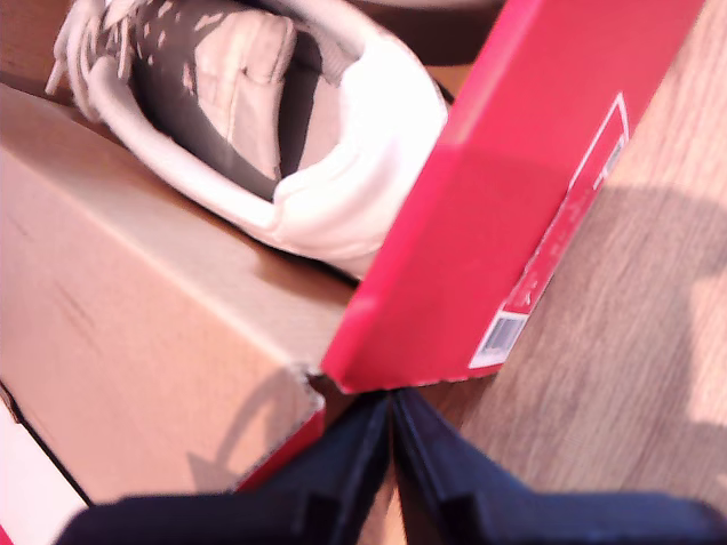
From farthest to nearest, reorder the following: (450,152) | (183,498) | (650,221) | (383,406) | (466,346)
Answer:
(650,221) → (466,346) → (383,406) → (450,152) → (183,498)

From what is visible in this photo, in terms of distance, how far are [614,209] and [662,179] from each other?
0.017 meters

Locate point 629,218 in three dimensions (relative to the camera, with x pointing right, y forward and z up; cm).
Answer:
(9.2, 17.7, 1.9)

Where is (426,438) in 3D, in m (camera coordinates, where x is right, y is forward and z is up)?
(0.012, 0.096, -0.031)

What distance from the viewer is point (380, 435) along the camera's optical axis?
0.106 m

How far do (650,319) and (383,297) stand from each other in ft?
0.392

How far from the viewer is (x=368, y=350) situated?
0.098 metres

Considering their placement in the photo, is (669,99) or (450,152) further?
(669,99)

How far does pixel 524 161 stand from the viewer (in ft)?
0.366

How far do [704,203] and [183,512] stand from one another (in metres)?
0.177

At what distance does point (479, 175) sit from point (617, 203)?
105 mm

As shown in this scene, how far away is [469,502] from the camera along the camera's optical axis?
58mm

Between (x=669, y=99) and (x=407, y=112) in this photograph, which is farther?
(x=669, y=99)

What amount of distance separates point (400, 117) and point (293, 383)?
0.069m

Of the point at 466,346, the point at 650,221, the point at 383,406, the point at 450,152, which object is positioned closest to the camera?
the point at 450,152

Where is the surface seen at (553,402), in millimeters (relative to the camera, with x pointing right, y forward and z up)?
(67, 181, -46)

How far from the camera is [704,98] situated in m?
0.171

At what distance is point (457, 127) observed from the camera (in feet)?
0.293

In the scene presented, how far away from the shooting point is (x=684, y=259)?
167 millimetres

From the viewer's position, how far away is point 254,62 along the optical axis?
6.20 inches

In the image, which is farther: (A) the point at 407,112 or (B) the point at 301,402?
(A) the point at 407,112

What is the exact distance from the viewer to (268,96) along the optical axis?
159 millimetres
